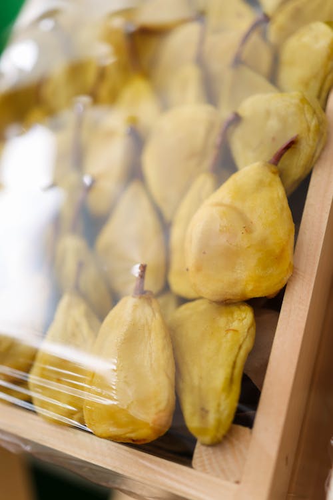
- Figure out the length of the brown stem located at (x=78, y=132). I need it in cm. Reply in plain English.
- Around 4.9 cm, longest side.
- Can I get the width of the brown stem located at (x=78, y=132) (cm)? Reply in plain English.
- Roughly 0.5 cm.
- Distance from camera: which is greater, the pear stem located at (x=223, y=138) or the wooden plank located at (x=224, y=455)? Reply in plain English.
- Farther: the pear stem
